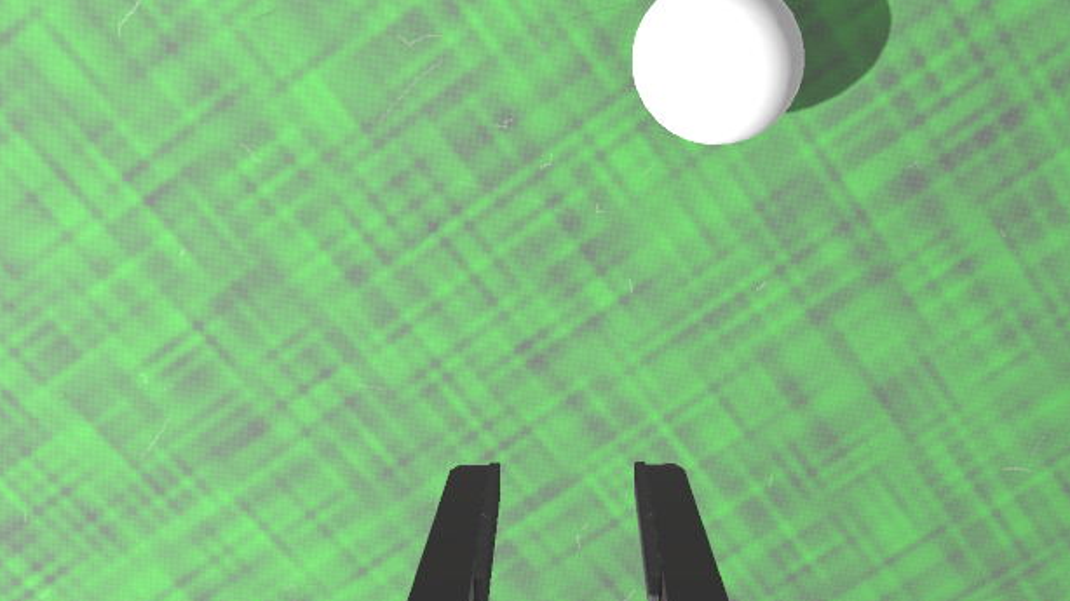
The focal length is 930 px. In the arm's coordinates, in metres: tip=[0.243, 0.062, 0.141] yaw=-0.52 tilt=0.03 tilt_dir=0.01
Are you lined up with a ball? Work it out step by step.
Ball: at (718, 58)
Going straight down, the gripper lands at: (550, 172)
Offset right in the image ≈ 0.038 m
Offset up in the image ≈ 0.037 m
Image right, in the arm's axes = (cos(yaw), sin(yaw)) = (cos(-0.52), sin(-0.52)) = (0.868, -0.497)
Image up, in the arm's axes = (-sin(yaw), cos(yaw)) = (0.497, 0.868)
Move = offset right × image right + offset up × image up = 0.038 × (0.868, -0.497) + 0.037 × (0.497, 0.868) = (0.051, 0.013) m
Target = tip + move = (0.243, 0.062) + (0.051, 0.013) = (0.294, 0.075) m
Distance to move = √(0.051² + 0.013²) = 0.053 m
Lined up (within 0.02 m)? 0.053 ≥ 0.02, so no
